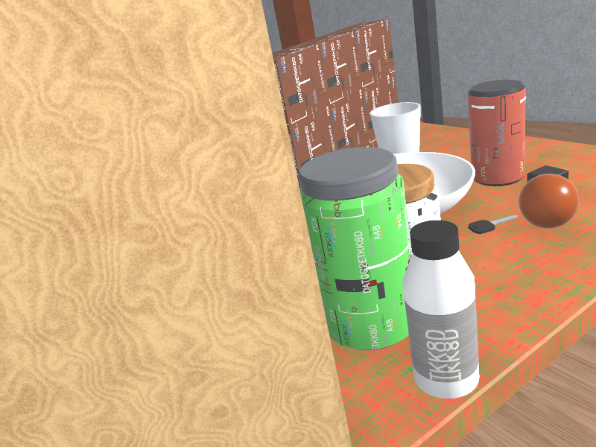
Q: Which is the more distant of the bottle at (x=441, y=312) and the point at (x=309, y=409)?
A: The bottle at (x=441, y=312).
Q: Next, the distance between the can at (x=498, y=132) and the ball at (x=548, y=200). A rough figure will do. Say it as you would aloud.
A: One hundred forty-three millimetres.
Q: Along the camera's optical axis, how much farther is the point at (x=461, y=137) than the can at (x=498, y=132)? A rough figure will do. Say it as you would aloud.
A: Two hundred thirty-one millimetres.
Q: Judging by depth only, is the ball at (x=548, y=200) nearer to the viewer than the point at (x=537, y=296)? Write 1 for yes and 0 for no.
A: 0
